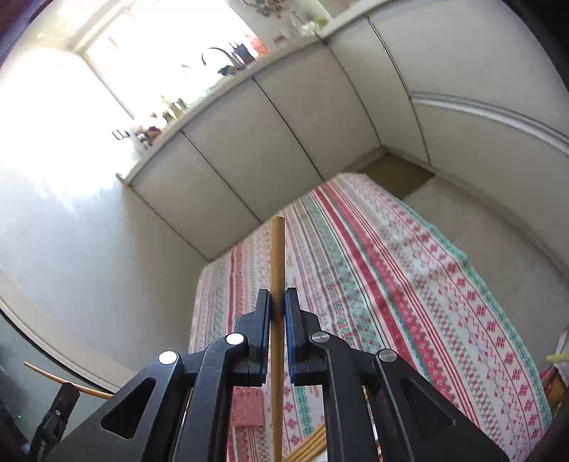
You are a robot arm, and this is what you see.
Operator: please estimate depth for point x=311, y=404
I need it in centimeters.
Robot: 24.9 centimeters
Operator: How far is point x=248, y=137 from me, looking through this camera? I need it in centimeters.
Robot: 92.6 centimeters
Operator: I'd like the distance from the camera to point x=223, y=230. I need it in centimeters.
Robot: 117.9 centimeters
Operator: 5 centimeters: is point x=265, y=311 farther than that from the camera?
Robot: Yes
